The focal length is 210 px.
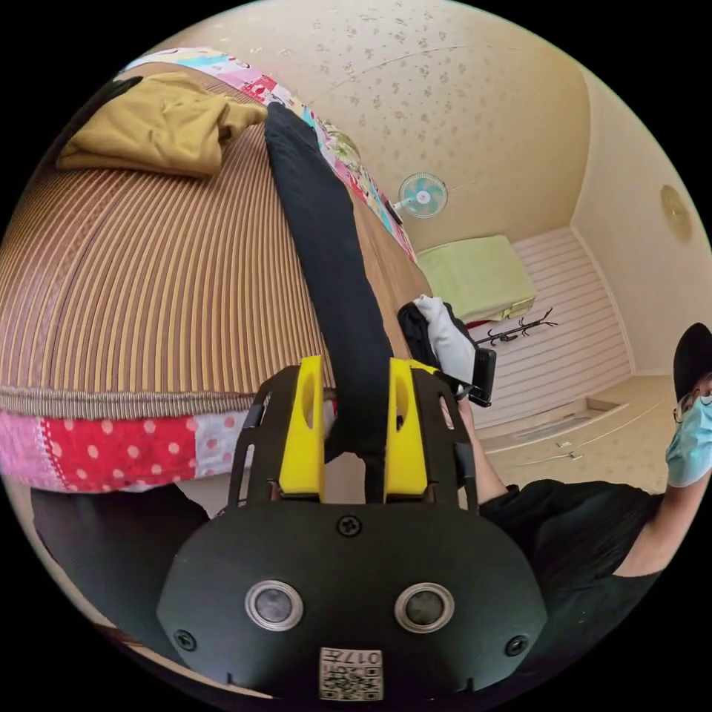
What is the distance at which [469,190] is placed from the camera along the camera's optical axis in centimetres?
132.3

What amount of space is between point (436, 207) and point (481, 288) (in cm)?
101.1

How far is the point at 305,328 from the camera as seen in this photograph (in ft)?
0.837

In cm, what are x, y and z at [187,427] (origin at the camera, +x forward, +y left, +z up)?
(11.7, 12.6, -4.7)

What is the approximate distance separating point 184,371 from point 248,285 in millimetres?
116

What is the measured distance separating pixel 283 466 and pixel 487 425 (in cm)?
262.3

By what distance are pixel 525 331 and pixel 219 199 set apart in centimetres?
258.2

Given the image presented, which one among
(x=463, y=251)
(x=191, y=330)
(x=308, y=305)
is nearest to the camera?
(x=191, y=330)

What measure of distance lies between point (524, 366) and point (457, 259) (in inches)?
54.27

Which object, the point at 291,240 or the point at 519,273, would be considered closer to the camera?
the point at 291,240

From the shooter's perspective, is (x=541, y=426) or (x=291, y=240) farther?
(x=541, y=426)

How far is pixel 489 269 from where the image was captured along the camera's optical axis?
179.7 cm

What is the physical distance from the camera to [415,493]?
0.060 m

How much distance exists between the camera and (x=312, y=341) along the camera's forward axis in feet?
0.853

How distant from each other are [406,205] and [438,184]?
28.6 centimetres

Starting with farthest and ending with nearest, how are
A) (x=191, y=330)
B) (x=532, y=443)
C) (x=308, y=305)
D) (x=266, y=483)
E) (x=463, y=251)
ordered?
(x=463, y=251)
(x=532, y=443)
(x=308, y=305)
(x=191, y=330)
(x=266, y=483)

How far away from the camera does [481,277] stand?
1829 millimetres

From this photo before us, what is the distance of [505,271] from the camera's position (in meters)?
1.734

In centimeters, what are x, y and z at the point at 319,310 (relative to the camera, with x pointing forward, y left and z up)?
(27.7, 5.6, 7.1)

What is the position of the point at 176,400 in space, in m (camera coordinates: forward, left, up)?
(0.115, 0.134, -0.028)

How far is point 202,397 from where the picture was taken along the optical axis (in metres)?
0.132

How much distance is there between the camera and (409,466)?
6.8cm

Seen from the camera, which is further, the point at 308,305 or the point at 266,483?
the point at 308,305
